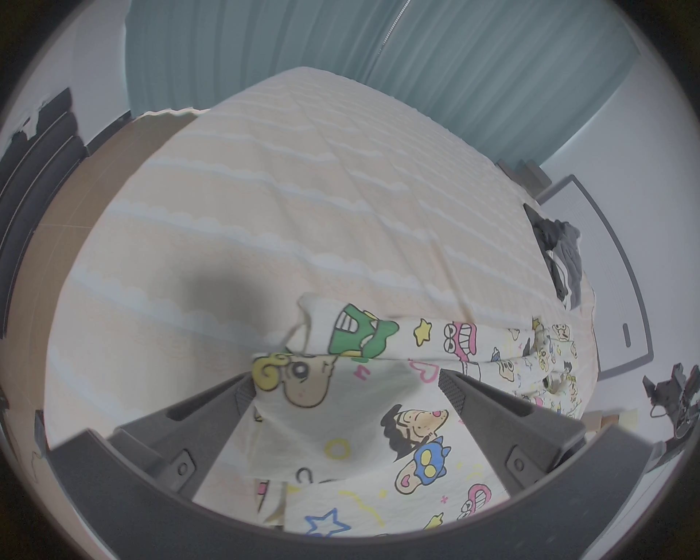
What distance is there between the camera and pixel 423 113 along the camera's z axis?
3.016 feet

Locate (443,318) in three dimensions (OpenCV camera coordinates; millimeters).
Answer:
(96, 40, 179)

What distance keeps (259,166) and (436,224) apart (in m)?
0.24

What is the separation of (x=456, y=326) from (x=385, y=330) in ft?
0.28

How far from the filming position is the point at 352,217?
194 millimetres

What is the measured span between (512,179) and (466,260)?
1.67m

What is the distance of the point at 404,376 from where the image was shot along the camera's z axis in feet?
0.35

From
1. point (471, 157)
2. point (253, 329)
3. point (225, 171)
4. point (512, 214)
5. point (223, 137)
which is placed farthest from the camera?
point (471, 157)

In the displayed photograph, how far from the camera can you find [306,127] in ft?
0.83

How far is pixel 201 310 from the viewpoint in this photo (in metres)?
0.11

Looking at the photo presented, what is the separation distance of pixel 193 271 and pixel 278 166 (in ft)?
0.50

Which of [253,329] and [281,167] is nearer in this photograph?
[253,329]

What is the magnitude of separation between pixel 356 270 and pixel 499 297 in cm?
23.9

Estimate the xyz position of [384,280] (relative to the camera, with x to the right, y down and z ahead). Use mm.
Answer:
(32, 0, 174)

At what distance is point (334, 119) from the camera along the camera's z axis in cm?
30.5

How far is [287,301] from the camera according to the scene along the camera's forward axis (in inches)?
5.28

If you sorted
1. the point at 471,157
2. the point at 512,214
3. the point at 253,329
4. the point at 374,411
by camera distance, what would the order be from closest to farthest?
the point at 374,411 < the point at 253,329 < the point at 512,214 < the point at 471,157

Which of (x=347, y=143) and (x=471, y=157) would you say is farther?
(x=471, y=157)

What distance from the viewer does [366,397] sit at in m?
0.10

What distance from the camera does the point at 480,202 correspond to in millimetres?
396

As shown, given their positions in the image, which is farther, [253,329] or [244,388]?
[253,329]

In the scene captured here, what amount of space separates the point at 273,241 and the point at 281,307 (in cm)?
5.7

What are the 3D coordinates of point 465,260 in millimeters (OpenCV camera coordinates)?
(164, -28, 243)
